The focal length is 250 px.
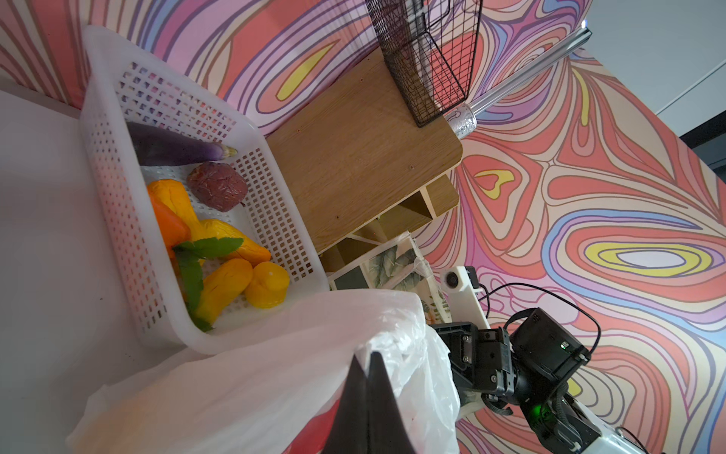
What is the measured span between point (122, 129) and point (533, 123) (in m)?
0.928

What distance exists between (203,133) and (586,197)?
3.013ft

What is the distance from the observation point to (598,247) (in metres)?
0.665

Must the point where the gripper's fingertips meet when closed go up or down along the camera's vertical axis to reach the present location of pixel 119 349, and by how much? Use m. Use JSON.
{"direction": "down", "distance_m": 0.061}

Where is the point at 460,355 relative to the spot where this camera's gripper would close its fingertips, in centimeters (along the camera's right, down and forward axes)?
(11.0, 9.1, 19.9)

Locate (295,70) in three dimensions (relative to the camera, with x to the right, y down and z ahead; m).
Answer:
(-0.125, -0.256, 0.455)

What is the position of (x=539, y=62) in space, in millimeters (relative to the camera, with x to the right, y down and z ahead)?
(535, -463, 779)

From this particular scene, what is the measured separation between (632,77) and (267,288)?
41.54 inches

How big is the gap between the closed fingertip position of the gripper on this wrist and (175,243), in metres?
0.266

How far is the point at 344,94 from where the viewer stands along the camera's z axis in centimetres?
49.0

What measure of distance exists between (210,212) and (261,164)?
0.407 ft

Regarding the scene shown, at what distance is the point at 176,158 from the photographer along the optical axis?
36.8 centimetres

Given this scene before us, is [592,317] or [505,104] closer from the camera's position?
[592,317]

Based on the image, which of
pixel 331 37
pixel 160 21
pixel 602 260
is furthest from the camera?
pixel 602 260

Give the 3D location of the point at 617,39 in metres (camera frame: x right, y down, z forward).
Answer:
(0.725, -0.494, 0.729)

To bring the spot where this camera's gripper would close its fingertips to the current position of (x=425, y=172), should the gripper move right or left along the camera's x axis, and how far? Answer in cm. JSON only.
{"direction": "right", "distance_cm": 10.0}

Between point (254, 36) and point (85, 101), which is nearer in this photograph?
point (85, 101)

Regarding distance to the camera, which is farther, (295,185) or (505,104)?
(505,104)

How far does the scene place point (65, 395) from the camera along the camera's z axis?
7.82 inches

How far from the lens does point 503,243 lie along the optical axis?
74.1cm

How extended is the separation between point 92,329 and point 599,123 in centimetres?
107.9

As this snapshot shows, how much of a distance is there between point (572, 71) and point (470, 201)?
0.465m

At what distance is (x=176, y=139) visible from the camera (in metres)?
0.366

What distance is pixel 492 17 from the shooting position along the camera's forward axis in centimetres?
57.7

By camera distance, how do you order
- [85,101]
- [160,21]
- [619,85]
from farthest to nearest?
[619,85] → [160,21] → [85,101]

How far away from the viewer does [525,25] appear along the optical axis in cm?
64.9

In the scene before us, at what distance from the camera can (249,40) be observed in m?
0.379
